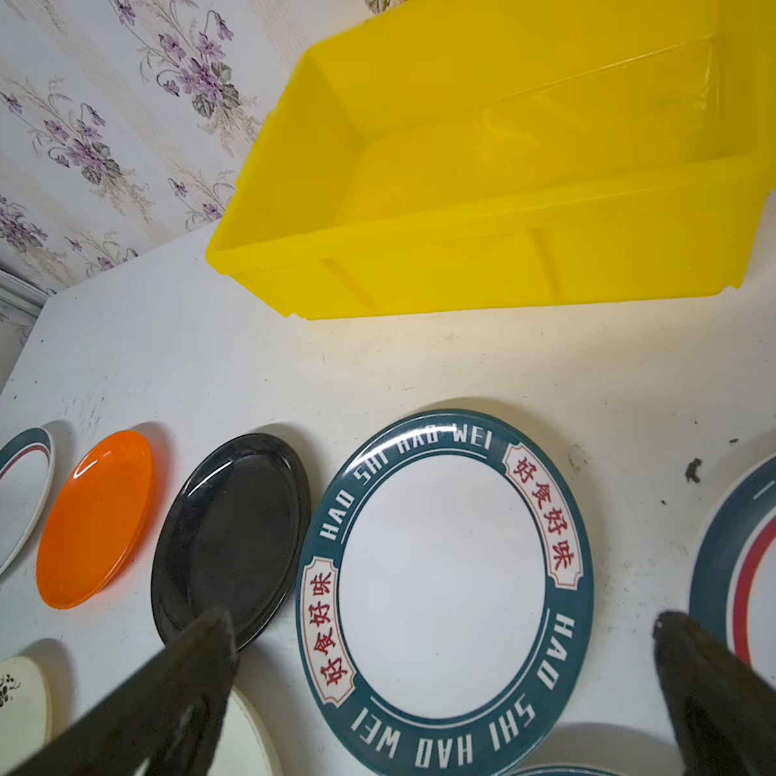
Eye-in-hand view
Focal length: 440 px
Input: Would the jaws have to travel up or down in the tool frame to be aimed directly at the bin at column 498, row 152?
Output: up
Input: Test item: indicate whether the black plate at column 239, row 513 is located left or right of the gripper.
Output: left
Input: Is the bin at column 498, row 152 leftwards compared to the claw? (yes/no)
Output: no
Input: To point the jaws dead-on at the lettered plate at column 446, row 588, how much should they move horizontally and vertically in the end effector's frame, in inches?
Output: right by 0.3 in, down by 4.7 in
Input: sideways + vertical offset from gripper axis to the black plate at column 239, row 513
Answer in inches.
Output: left by 6.0 in, down by 5.8 in
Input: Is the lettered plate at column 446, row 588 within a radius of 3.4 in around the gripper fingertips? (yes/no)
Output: no
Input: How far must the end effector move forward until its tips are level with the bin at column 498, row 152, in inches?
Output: 14.2 in
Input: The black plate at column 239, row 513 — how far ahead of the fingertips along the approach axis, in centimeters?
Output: 20.0 cm
